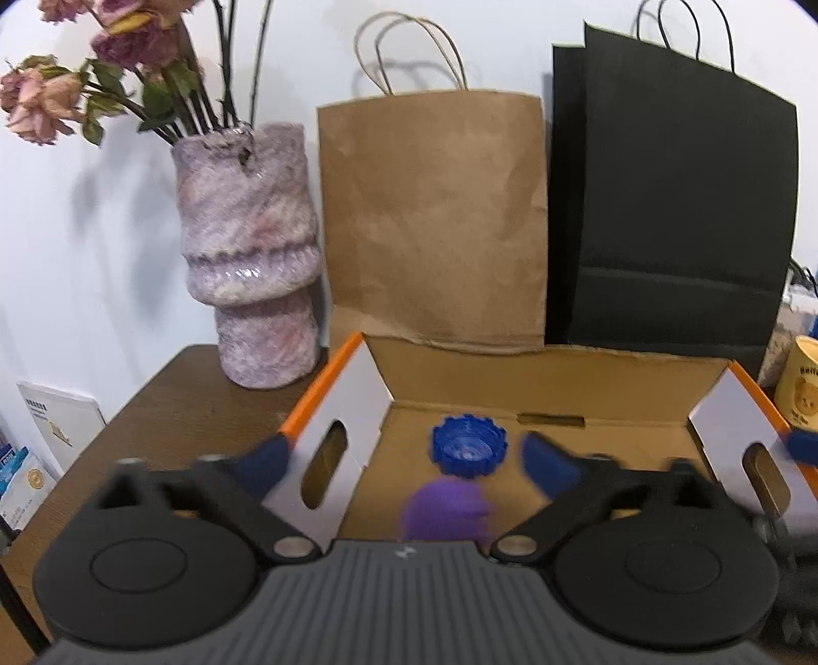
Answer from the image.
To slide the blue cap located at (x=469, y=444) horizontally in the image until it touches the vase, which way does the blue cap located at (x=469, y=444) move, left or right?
Left

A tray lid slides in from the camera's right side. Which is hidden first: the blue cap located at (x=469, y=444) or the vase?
The blue cap

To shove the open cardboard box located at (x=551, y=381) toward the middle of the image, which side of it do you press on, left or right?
Right

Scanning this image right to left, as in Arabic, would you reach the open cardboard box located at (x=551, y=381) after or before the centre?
Before

